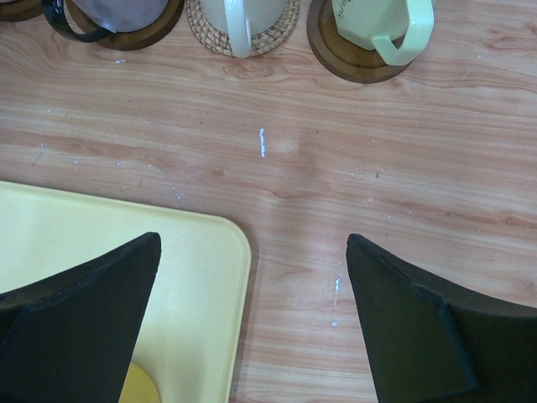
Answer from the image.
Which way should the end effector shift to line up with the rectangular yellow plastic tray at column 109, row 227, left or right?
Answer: It's left for the rectangular yellow plastic tray at column 109, row 227.
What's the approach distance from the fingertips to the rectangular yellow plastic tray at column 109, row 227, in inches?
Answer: About 3.4 inches.
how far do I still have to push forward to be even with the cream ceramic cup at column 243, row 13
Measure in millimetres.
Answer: That'd be 161 millimetres.
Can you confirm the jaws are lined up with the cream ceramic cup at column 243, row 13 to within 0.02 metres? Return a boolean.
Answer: False
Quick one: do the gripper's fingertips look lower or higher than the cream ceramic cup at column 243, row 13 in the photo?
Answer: In the photo, the gripper's fingertips appear lower than the cream ceramic cup at column 243, row 13.
